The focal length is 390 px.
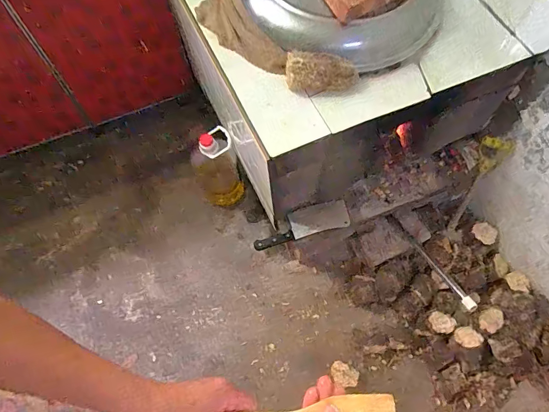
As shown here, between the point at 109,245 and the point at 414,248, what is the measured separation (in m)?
1.024

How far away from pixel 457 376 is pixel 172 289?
0.950 m

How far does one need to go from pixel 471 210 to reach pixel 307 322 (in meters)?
0.644

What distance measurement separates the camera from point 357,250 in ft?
4.191

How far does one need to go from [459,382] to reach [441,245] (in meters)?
0.422

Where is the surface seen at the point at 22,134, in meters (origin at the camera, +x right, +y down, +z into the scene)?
(-0.793, -0.223, 1.310)

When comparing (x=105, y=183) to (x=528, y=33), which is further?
(x=105, y=183)

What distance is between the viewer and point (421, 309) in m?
1.196

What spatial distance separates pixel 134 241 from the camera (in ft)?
4.490

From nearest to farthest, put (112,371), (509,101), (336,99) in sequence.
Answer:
1. (112,371)
2. (336,99)
3. (509,101)

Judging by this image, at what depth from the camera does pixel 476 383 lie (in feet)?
3.615

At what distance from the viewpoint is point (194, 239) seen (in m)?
1.376

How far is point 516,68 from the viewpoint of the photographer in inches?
37.08

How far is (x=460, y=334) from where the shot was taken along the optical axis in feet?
3.636

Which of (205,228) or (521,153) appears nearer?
(521,153)

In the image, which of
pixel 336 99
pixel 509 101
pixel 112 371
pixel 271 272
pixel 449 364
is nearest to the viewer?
pixel 112 371

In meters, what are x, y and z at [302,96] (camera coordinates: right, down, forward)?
(0.063, -0.237, 0.856)

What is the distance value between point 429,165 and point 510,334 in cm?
55.9

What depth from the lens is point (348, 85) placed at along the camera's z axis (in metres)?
0.872

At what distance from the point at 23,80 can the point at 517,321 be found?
1590 mm

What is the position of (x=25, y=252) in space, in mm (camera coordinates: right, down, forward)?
(-790, 151, 1298)

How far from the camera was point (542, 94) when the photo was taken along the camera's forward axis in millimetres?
920

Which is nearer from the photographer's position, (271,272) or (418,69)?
(418,69)
